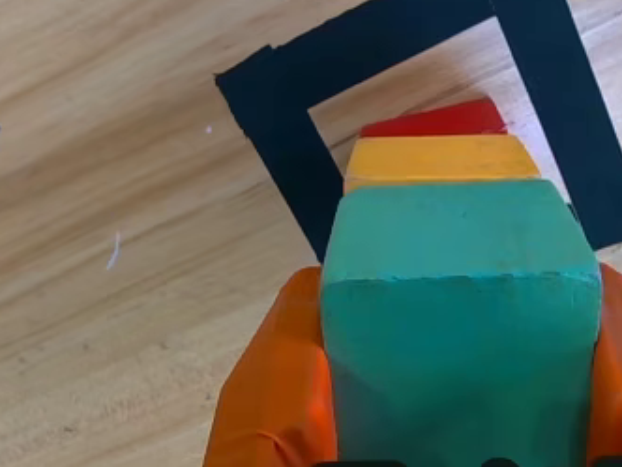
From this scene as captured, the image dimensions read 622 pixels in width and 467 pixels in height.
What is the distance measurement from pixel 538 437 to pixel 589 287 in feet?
0.090

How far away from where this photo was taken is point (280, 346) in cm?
11.4

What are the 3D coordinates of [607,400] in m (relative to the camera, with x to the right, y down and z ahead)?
(0.042, 0.024, 0.100)

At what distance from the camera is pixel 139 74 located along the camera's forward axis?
0.751 ft

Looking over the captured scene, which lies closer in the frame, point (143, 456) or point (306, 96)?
point (306, 96)

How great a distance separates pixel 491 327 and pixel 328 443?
0.029 meters

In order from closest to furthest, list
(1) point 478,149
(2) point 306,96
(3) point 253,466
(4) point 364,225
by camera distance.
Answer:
(3) point 253,466 < (4) point 364,225 < (1) point 478,149 < (2) point 306,96

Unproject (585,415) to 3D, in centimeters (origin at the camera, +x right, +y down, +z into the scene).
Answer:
(4.2, 2.8, 10.9)

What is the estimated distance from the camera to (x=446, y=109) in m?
0.218

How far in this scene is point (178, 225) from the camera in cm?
24.5

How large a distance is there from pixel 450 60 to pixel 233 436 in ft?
0.487

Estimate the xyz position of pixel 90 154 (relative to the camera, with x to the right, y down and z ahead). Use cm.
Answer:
(-6.8, -2.4, 24.0)

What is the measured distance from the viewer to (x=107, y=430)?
0.278m

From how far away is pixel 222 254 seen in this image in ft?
0.809

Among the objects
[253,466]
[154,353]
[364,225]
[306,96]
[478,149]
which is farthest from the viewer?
[154,353]

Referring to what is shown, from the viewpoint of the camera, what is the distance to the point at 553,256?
10.4 cm

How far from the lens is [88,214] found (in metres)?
0.247

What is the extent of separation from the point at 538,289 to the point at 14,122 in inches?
7.47

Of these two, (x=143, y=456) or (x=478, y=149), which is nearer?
(x=478, y=149)

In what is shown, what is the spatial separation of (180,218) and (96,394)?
0.252 ft

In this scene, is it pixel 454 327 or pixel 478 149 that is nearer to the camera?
pixel 454 327

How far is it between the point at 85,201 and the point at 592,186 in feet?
0.529

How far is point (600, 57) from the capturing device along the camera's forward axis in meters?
0.209
